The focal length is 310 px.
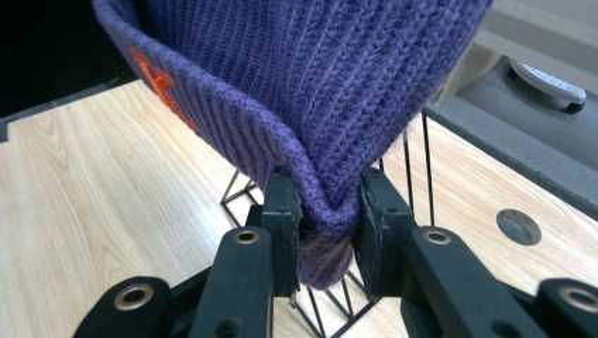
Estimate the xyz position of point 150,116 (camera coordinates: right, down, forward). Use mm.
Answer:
(-225, -80, 463)

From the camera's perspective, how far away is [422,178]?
0.405 meters

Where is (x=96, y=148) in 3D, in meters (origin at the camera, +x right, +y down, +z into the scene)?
(-0.275, -0.027, 0.415)

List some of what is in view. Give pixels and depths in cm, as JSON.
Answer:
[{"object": "stand", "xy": [409, 183], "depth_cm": 33.7}, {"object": "disc", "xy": [519, 227], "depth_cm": 36.2}]

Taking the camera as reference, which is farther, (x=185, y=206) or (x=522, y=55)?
(x=522, y=55)

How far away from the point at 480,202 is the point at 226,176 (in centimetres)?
32.2

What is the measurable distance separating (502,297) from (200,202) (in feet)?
1.149

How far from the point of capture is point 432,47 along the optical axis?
62 millimetres

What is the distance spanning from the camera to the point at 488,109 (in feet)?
4.797

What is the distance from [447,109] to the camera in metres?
1.452

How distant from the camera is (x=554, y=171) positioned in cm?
122.0

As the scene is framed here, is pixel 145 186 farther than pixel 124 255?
Yes

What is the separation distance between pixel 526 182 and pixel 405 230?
434 millimetres

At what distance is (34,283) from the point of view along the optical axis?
29.6 centimetres

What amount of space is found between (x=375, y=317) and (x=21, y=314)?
32.5 centimetres

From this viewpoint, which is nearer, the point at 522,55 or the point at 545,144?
the point at 522,55

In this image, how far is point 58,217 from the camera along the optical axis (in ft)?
1.127

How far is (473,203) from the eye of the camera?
0.381 metres
